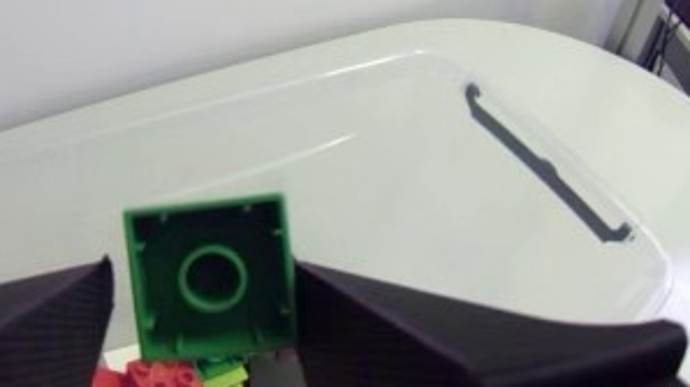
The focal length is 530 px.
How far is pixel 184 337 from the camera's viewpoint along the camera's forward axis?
9.5 cm

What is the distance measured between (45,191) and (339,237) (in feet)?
0.645

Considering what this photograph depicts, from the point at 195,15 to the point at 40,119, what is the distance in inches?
7.42

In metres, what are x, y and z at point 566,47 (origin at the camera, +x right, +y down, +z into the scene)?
(0.375, -0.220, 0.787)

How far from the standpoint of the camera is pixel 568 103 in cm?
66.1

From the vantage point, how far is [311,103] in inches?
9.92

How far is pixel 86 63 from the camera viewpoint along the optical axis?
43.7 cm

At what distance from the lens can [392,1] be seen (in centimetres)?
68.8

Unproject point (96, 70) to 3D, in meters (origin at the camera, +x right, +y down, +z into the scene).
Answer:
(-0.234, -0.117, 0.449)

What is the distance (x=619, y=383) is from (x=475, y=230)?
262mm

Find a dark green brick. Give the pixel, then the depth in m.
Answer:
(209, 279), 0.097 m

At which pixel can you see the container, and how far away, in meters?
(59, 174), 0.184 meters

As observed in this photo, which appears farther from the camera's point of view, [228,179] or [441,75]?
[441,75]

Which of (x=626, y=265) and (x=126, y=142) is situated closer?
(x=126, y=142)

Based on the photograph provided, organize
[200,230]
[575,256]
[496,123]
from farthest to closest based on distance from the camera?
[496,123]
[575,256]
[200,230]

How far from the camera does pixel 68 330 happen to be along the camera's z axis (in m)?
0.074

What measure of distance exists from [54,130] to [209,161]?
0.278 m

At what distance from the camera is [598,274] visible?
24.6cm

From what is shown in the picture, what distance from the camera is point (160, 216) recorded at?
96mm
